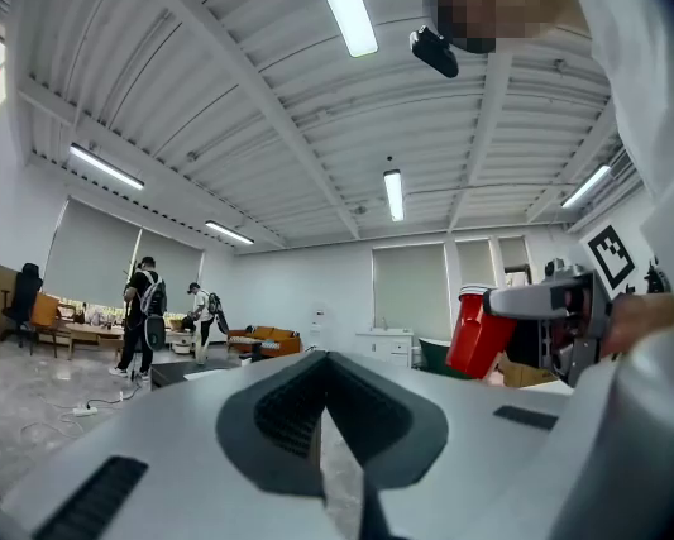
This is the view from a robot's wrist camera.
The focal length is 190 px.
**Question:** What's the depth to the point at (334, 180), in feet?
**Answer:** 8.3

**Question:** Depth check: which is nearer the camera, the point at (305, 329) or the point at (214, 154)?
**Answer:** point at (214, 154)

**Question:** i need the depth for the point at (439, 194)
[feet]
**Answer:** 9.0

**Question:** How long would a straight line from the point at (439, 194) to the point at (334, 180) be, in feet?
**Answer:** 5.5

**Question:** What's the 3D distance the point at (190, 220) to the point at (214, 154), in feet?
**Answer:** 8.2

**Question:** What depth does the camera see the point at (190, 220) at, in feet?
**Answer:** 11.7

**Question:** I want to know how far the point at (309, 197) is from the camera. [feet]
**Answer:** 9.7

